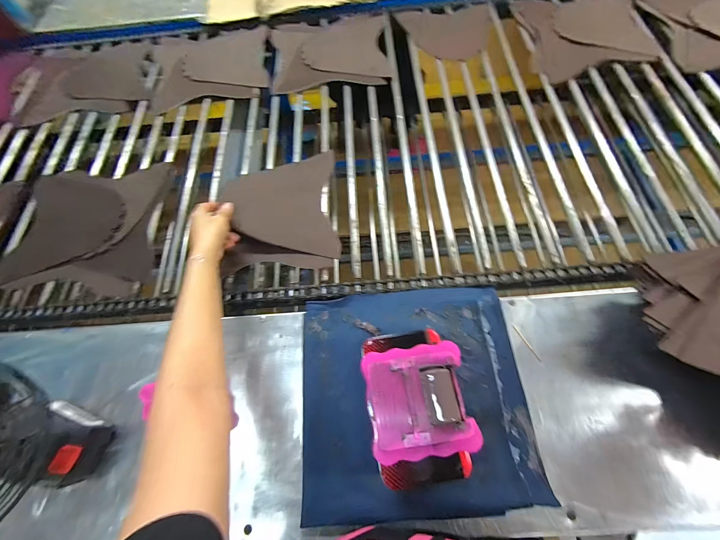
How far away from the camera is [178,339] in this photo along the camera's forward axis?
0.358m

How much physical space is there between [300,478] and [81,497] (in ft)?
0.963

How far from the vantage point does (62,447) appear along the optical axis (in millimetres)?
373

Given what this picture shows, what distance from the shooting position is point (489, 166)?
2.046ft

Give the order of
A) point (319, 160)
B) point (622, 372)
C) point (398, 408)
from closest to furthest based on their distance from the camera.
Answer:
point (398, 408), point (622, 372), point (319, 160)

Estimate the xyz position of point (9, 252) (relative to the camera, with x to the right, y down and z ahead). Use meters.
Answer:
(-0.664, -0.033, 0.586)

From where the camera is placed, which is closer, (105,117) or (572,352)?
(572,352)

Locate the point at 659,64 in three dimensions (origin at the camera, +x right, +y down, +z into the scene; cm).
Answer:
(68.7, -47.0, 70.8)

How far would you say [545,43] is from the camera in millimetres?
742

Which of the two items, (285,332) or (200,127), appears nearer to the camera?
(285,332)

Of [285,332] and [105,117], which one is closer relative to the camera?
[285,332]

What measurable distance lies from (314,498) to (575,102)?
0.896 meters

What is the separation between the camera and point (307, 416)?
433mm

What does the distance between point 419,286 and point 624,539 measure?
29.09 inches

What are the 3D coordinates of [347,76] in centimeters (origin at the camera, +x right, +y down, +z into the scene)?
(-3.2, -47.2, 75.5)

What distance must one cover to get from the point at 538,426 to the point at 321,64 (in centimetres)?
87.5

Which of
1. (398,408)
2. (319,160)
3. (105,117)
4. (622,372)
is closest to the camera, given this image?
(398,408)

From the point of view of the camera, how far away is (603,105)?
668 mm

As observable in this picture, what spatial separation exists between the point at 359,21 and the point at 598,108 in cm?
62.5

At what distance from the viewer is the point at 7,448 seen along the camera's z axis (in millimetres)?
308

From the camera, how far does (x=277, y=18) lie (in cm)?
83.9

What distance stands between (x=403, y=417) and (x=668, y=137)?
755mm

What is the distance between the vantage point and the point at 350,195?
614mm
